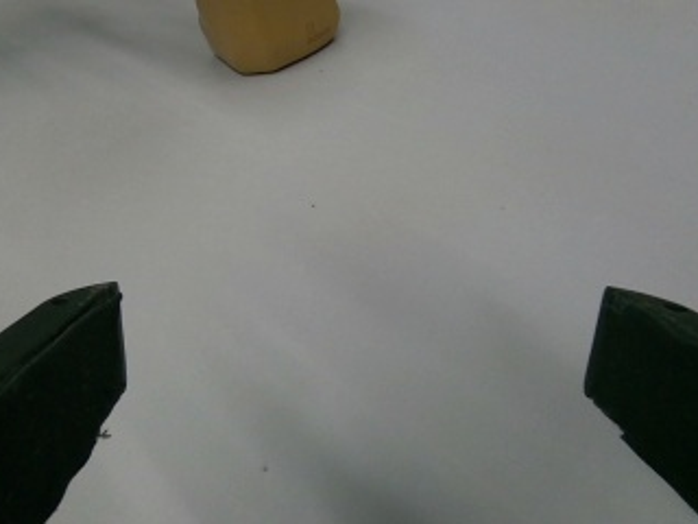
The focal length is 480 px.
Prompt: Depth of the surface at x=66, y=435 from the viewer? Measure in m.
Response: I'd say 0.067 metres.

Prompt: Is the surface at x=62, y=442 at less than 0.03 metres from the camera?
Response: No.

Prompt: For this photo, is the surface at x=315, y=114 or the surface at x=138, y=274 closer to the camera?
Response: It's the surface at x=138, y=274.

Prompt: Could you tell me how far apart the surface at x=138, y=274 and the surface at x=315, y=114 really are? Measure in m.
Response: It's about 0.122 metres.

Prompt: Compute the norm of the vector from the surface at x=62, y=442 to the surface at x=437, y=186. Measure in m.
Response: The distance is about 0.172 metres.

